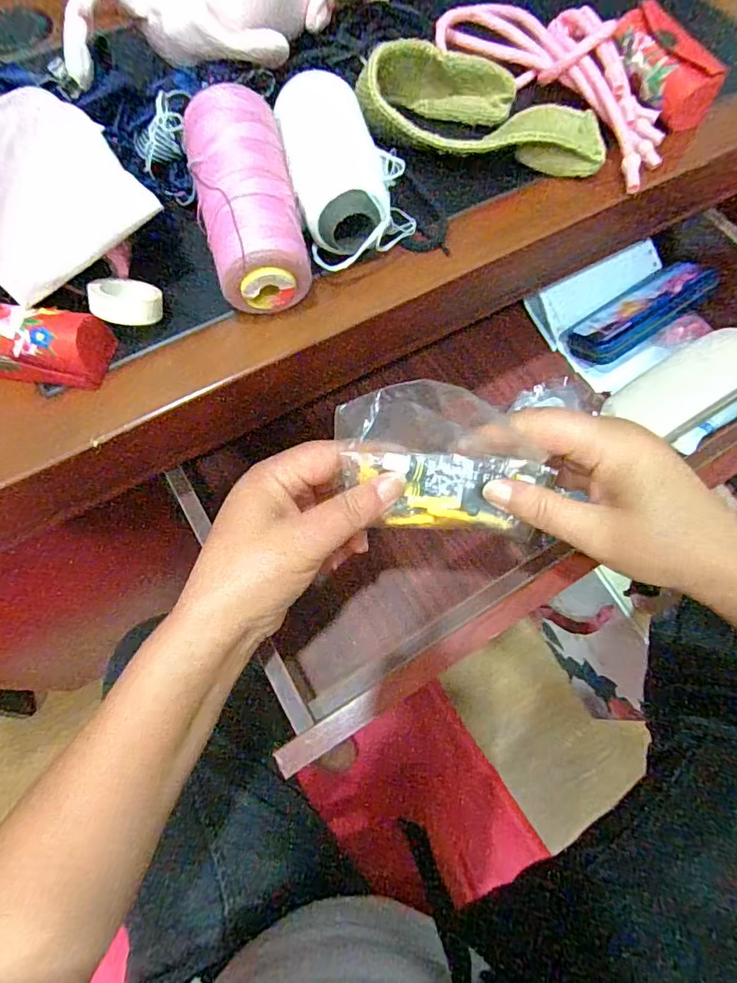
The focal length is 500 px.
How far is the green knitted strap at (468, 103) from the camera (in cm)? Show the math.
Edges: (354, 85), (606, 148)
True size: about 16.4 cm
Size in the image = sqrt((606 - 354)^2 + (148 - 85)^2) = 260 px
Distance from the camera = focal length * true size / size in the image = 500 * 16.4 / 260 = 31.5 cm
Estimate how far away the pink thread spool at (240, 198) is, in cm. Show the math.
Edges: (216, 84), (274, 314)
True size: about 12.7 cm
Size in the image = sqrt((274 - 216)^2 + (314 - 84)^2) = 237 px
Distance from the camera = focal length * true size / size in the image = 500 * 12.7 / 237 = 26.8 cm
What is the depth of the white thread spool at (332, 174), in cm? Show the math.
Edges: (306, 70), (359, 249)
True size: about 10.9 cm
Size in the image = sqrt((359 - 306)^2 + (249 - 70)^2) = 187 px
Distance from the camera = focal length * true size / size in the image = 500 * 10.9 / 187 = 29.1 cm
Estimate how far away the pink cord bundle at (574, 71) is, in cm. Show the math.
Edges: (451, 8), (657, 168)
True size: about 17.3 cm
Size in the image = sqrt((657 - 451)^2 + (168 - 8)^2) = 261 px
Distance from the camera = focal length * true size / size in the image = 500 * 17.3 / 261 = 33.1 cm
